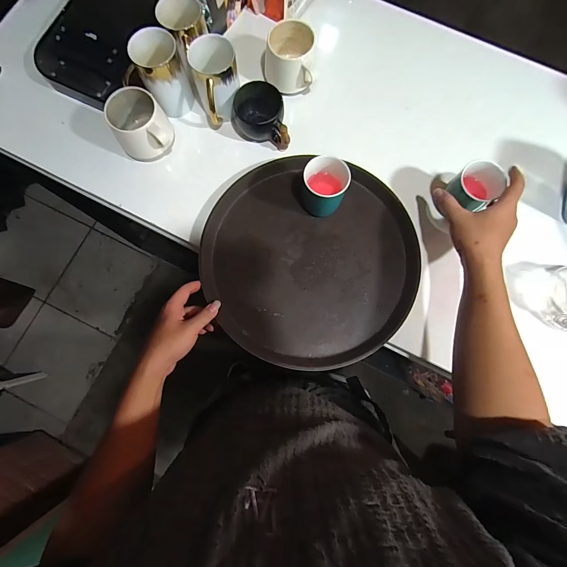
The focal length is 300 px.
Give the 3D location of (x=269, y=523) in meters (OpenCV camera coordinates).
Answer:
(-0.009, 0.160, 0.201)

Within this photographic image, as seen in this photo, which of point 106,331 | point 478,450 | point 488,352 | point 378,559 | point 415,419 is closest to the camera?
point 378,559

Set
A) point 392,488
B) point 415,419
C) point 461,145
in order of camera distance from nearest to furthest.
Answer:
point 392,488 → point 461,145 → point 415,419

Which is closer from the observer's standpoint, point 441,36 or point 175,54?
point 175,54

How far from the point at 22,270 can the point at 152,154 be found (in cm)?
135.5

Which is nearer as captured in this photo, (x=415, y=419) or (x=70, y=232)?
(x=415, y=419)

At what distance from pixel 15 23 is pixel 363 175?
71.9 cm

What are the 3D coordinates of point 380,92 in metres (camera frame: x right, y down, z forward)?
(0.186, -0.366, 0.580)

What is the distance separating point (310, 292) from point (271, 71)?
38.8 cm

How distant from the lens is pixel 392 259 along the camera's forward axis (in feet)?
1.600

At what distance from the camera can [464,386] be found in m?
0.363

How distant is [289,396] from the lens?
0.383 m

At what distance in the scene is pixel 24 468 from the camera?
105.7 centimetres

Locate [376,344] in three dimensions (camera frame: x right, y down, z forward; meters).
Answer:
(0.141, 0.093, 0.458)

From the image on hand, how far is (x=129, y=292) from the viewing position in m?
1.428

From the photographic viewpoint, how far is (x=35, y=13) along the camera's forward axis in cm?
57.4

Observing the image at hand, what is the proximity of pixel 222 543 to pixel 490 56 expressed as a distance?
0.793m

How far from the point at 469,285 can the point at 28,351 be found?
1.749m

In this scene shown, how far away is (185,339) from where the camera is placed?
16.09 inches

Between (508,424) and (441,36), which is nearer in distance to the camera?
(508,424)

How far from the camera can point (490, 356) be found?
356mm

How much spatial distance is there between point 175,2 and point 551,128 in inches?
26.32

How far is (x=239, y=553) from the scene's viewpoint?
180 mm
